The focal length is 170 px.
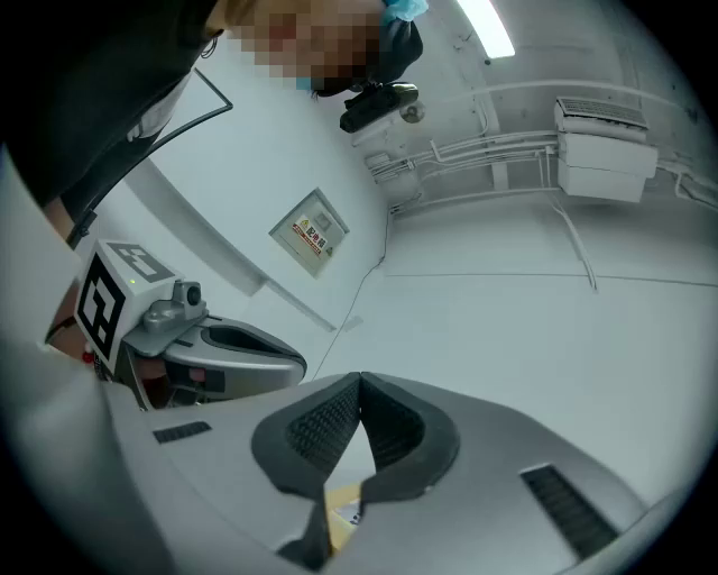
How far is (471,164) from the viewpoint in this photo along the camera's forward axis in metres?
1.254

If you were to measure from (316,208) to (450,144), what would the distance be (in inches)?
54.47

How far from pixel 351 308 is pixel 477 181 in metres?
1.853

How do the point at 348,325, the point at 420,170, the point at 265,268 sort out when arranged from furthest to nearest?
1. the point at 420,170
2. the point at 348,325
3. the point at 265,268

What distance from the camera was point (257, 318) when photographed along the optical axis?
96.4 cm

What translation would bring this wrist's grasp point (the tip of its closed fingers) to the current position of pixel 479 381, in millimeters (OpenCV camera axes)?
(646, 456, 628)

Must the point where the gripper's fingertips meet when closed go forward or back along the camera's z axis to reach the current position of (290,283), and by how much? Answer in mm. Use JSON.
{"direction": "forward", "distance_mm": 975}

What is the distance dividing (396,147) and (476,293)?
159.3cm

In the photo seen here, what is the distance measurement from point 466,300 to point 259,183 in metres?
1.581

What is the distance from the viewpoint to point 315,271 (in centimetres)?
126.3

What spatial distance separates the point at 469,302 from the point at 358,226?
3.817 ft

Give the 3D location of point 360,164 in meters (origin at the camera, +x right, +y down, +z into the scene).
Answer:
(-0.004, -1.331, 1.613)

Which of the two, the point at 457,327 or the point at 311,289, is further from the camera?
the point at 311,289

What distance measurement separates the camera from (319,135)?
1207 millimetres

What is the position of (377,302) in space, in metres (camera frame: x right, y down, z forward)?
(0.146, 0.141, 1.489)

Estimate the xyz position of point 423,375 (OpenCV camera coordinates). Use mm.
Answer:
(378, 537, 924)

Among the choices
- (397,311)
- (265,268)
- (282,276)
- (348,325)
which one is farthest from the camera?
(348,325)

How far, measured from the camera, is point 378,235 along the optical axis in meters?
1.815

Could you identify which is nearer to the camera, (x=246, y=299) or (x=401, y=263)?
(x=246, y=299)

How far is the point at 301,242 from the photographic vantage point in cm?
117.0

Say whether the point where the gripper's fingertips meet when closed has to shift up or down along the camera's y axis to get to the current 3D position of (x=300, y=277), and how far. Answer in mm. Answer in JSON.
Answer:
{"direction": "up", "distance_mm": 114}

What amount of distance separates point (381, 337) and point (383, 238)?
112.2 centimetres

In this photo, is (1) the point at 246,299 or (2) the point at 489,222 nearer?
(1) the point at 246,299

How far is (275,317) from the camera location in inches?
41.49

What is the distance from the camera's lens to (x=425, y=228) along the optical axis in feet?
5.791

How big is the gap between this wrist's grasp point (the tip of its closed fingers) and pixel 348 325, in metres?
1.353

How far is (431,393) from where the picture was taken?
0.236ft
